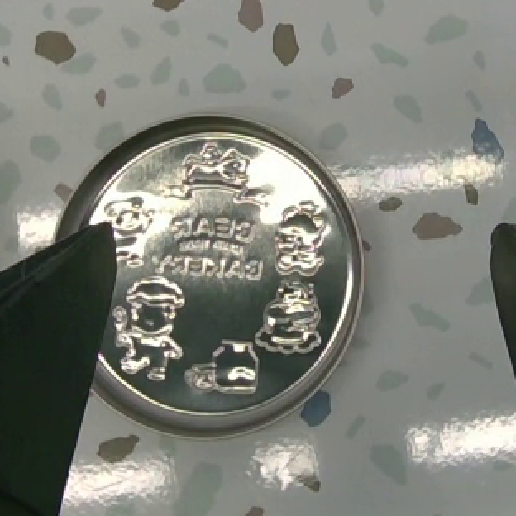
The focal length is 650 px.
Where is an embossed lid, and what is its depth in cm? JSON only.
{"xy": [222, 278], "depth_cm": 29.0}
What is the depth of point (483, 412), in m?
0.276
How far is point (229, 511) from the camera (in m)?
0.277
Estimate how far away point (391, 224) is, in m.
0.291
